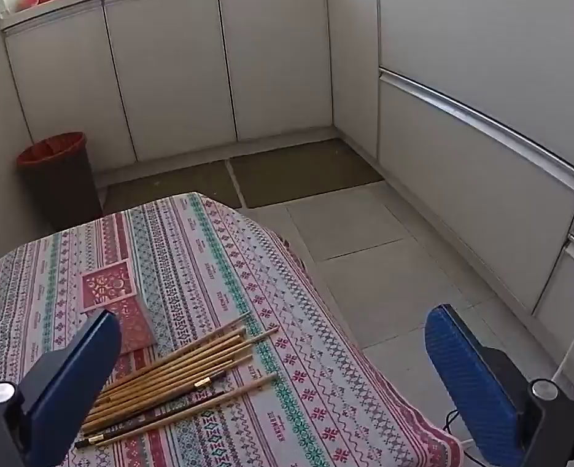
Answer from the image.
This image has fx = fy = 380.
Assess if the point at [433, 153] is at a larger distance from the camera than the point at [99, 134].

no

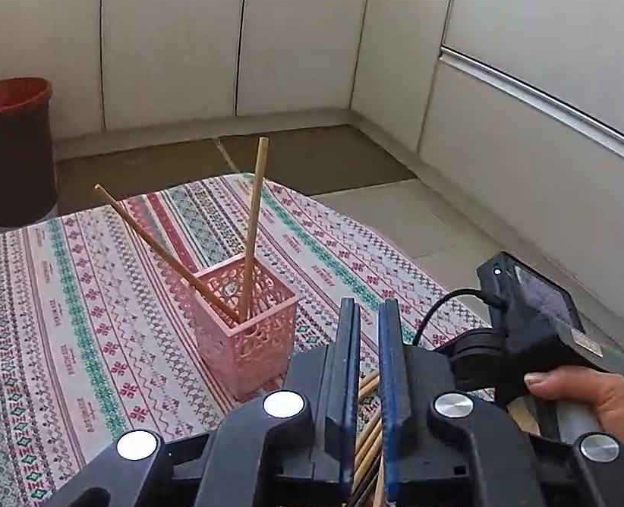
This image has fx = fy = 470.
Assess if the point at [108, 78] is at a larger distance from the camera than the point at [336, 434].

yes

